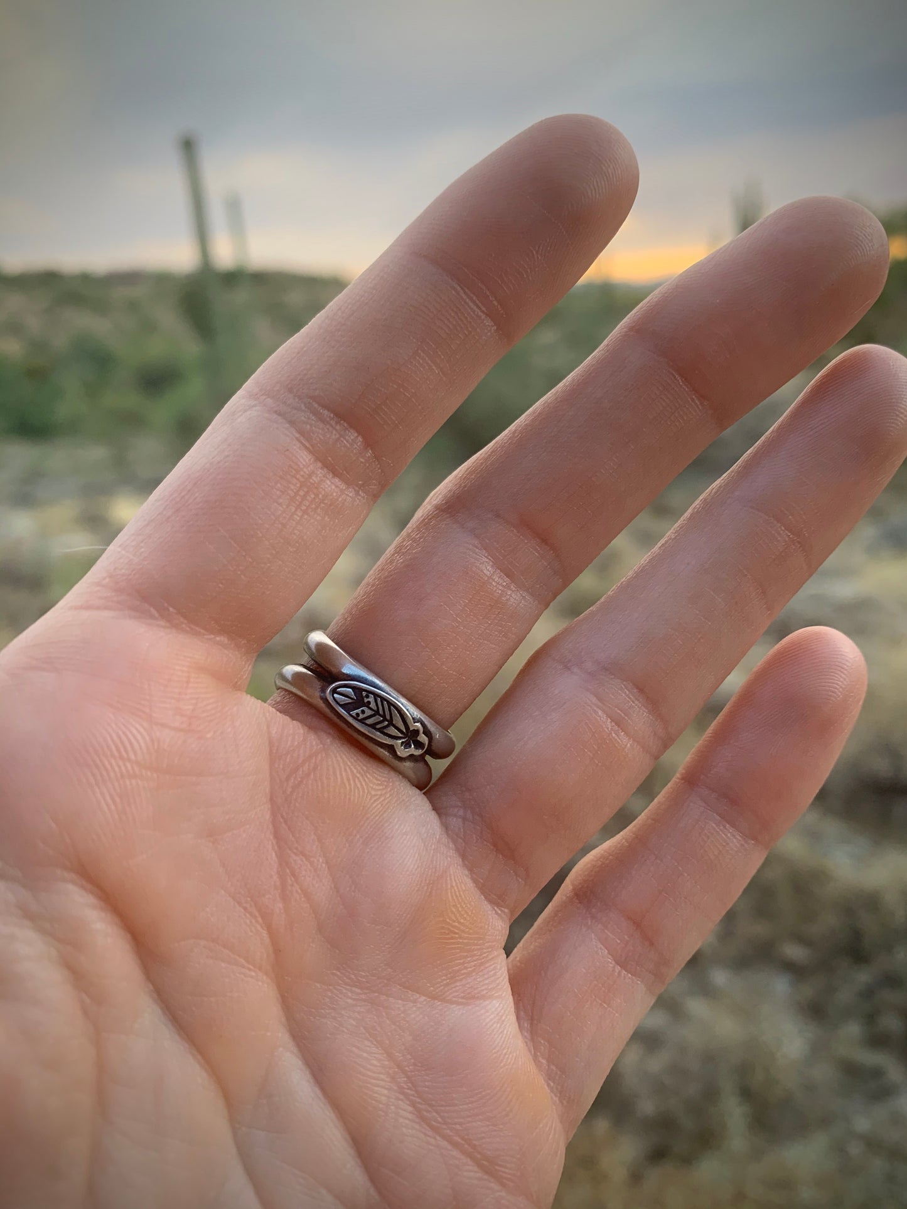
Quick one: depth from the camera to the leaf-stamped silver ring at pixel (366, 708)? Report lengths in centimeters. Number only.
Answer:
14.2
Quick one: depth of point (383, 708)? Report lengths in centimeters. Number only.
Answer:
14.2
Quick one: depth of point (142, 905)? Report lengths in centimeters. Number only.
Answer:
12.5
